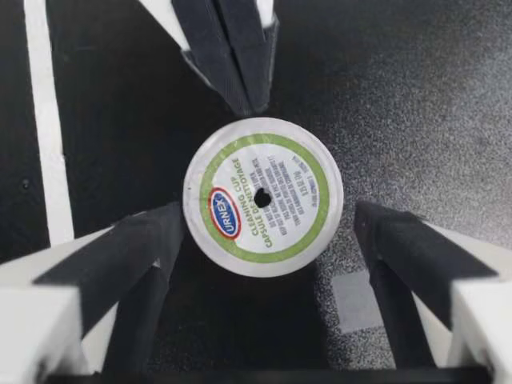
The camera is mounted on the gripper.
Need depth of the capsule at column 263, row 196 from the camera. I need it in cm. 16 centimeters.
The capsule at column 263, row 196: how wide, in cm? 5 centimeters.
